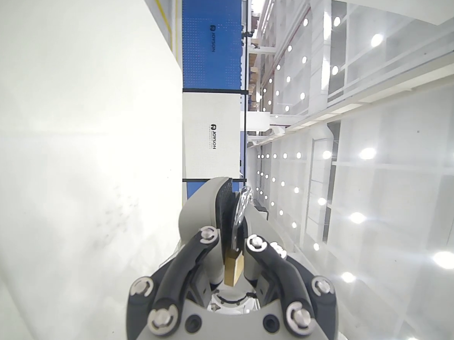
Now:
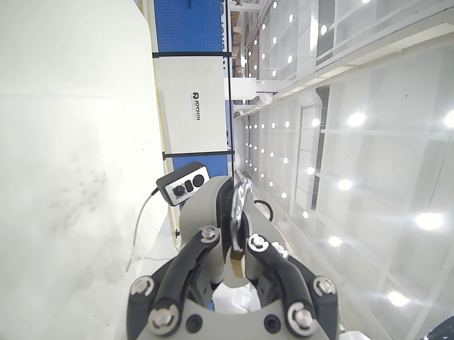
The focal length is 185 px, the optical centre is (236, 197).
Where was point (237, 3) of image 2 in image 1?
[256, 47]
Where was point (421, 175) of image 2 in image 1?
[437, 211]
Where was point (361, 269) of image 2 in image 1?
[377, 310]
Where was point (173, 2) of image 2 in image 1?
[199, 45]
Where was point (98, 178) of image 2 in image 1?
[132, 203]
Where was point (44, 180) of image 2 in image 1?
[95, 203]
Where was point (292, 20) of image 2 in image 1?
[305, 62]
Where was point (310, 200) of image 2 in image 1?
[322, 231]
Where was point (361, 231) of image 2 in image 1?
[376, 268]
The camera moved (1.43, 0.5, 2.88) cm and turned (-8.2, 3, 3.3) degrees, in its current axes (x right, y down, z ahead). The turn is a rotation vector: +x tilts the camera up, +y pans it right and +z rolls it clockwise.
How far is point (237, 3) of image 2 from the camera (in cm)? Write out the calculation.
Match in image 1: (256, 47)
Lens distortion: too large to triangulate
Depth ≈ 912.5 cm
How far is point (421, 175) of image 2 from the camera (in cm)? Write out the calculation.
Match in image 1: (437, 211)
Lens distortion: too large to triangulate
Depth ≈ 404.6 cm
